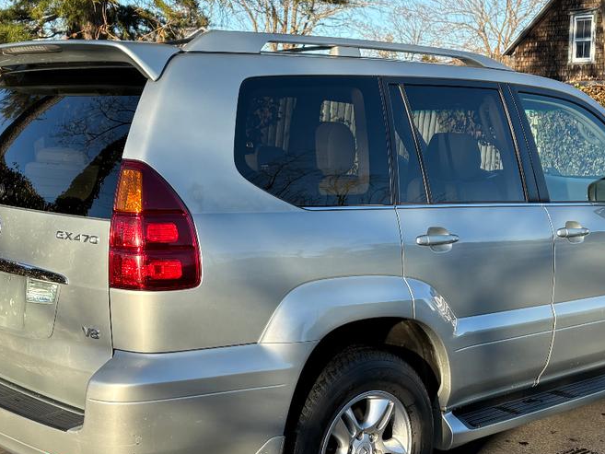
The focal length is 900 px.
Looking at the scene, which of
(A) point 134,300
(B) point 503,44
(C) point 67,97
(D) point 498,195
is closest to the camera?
(A) point 134,300

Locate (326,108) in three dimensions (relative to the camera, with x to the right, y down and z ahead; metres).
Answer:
(0.09, -0.47, 3.57)

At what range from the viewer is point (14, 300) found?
3.32 meters

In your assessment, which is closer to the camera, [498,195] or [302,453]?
[302,453]

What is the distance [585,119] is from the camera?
472cm

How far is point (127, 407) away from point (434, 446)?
1525 mm

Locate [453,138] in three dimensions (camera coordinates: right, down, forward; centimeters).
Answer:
(68, -39, 404)

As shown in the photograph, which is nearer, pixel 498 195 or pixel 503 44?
pixel 498 195

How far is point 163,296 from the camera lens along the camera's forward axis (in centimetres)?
292

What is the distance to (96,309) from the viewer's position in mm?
3004

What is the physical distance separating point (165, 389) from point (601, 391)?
2469 mm

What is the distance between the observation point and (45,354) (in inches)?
125

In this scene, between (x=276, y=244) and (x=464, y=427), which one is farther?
(x=464, y=427)

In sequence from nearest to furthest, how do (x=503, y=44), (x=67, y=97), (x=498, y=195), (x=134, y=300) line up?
(x=134, y=300), (x=67, y=97), (x=498, y=195), (x=503, y=44)

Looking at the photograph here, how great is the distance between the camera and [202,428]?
9.79 ft

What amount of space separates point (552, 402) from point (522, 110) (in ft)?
4.61

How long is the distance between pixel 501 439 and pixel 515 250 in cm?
135

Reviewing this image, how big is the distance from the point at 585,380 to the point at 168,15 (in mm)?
8994

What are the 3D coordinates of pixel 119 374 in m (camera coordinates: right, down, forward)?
(-0.59, 0.47, 2.90)

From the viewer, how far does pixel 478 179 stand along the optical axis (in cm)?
404

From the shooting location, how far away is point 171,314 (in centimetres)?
293

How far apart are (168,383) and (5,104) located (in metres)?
1.55

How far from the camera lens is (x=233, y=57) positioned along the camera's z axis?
3.32m
